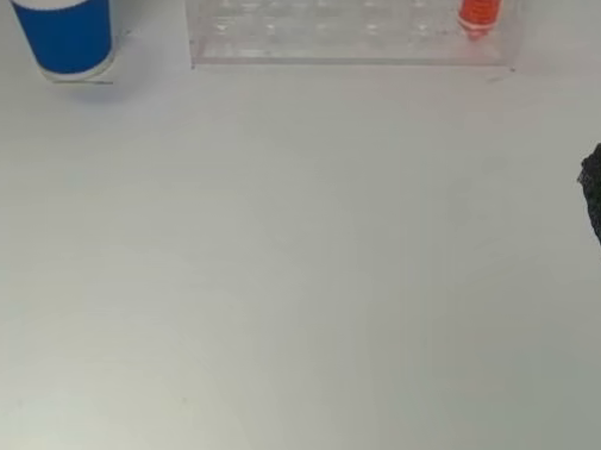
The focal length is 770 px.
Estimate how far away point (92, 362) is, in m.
0.421
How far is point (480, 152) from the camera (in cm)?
50.9
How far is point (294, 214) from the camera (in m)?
0.482
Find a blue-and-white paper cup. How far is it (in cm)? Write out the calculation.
Pixel: (58, 1)
Opposite edges: (12, 5), (108, 0)
Size in pixels = sqrt((108 - 12)**2 + (5 - 0)**2) = 96 px
Physical size ~ 6.7 cm
Distance from the camera = focal length * physical size / size in pixels = 770 * 6.7 / 96 = 53.7 cm
